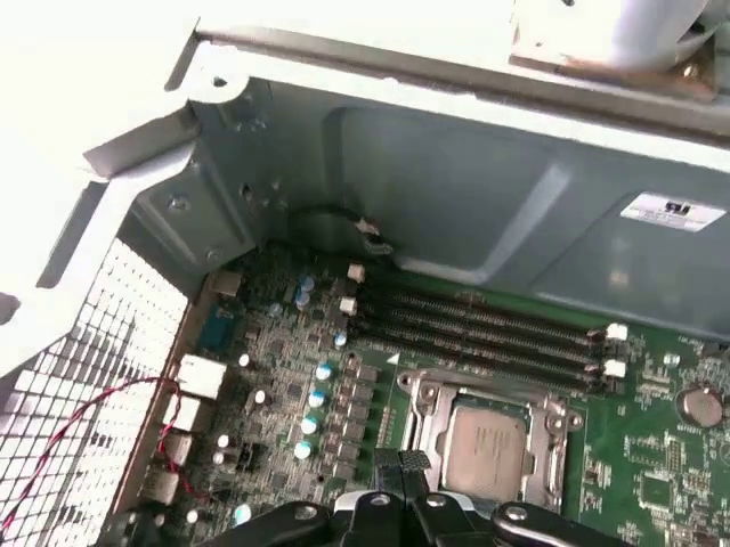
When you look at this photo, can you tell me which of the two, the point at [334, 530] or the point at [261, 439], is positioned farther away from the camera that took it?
the point at [261, 439]
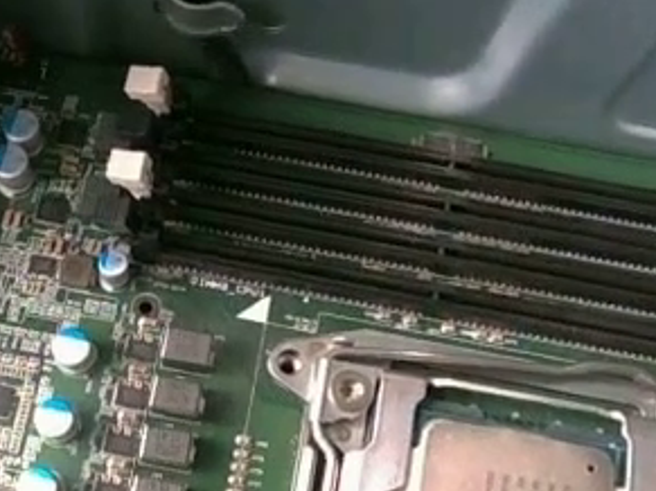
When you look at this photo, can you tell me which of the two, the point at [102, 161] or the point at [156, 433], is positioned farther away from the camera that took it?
the point at [102, 161]
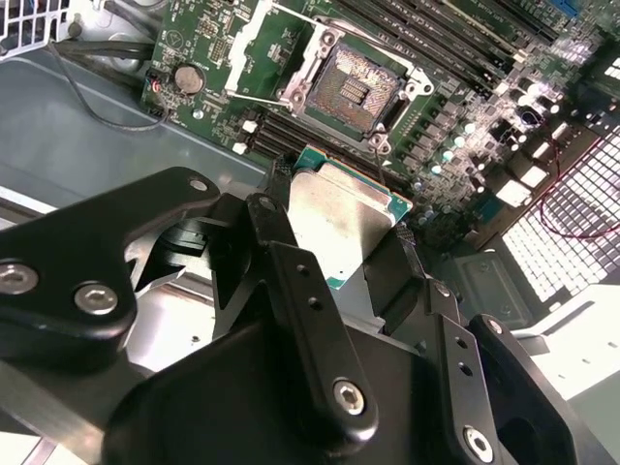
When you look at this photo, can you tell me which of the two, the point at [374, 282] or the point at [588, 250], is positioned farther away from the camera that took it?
the point at [588, 250]
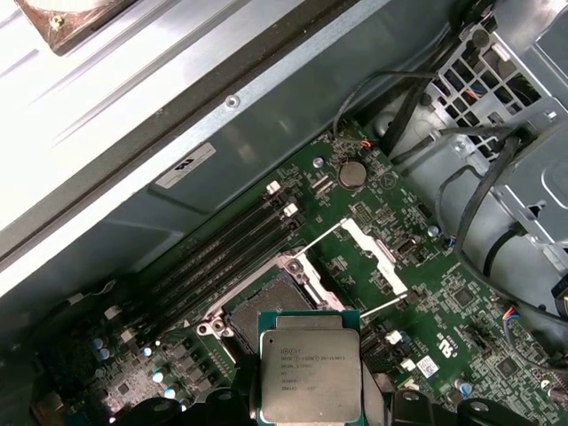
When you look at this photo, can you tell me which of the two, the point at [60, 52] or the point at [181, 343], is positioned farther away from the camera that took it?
the point at [60, 52]
